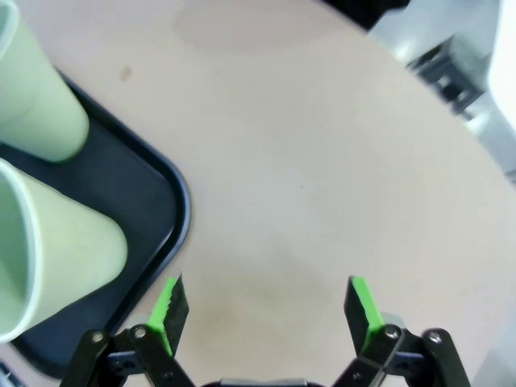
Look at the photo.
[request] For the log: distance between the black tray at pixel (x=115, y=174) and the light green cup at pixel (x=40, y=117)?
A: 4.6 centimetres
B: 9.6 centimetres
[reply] B
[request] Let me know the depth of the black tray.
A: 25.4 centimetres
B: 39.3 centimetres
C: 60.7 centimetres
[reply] A
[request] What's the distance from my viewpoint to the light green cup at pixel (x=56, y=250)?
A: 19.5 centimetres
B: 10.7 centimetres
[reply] B
